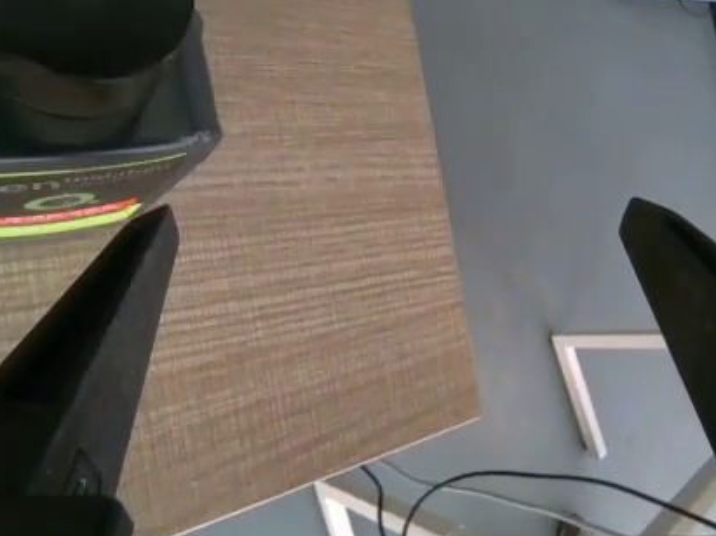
Of point <126, 397> and point <295, 46>, the one sitting further away is point <295, 46>.
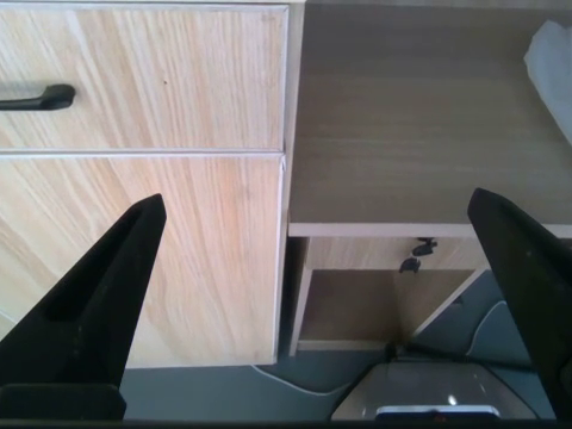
Of point <200, 325> and point <314, 218>, the one sitting further away is point <200, 325>.
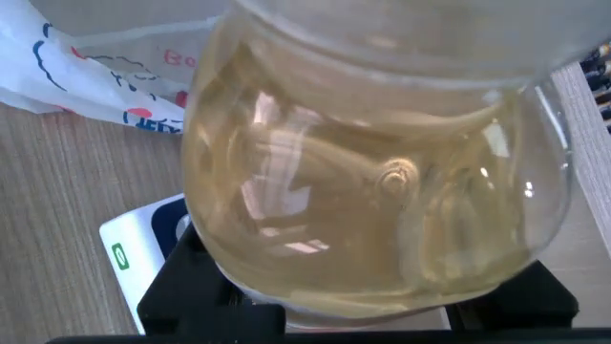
Of point <594, 78> and point <24, 289>, the one sitting further away is point <594, 78>.
